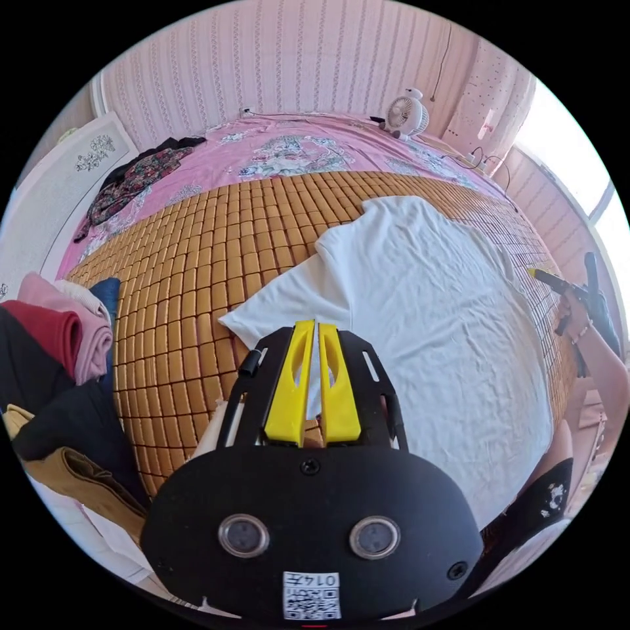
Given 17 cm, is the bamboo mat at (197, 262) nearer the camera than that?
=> no
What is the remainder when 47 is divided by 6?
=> The remainder is 5.
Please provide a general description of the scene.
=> The photograph shows a bed with a tan tiled mat over a pink patterned cover, in a room with pink striped walls. A white shirt is spread out on the mat, folded clothes are stacked at the left, and a small fan stands near the far wall. A black gripper with yellow jaws is in the foreground, and a person's arm is visible at the right.
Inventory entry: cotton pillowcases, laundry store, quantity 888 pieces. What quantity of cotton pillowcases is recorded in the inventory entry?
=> 888 pieces
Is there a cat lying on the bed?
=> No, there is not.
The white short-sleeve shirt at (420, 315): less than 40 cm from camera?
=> yes
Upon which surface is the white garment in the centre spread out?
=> On the tan tiled mat
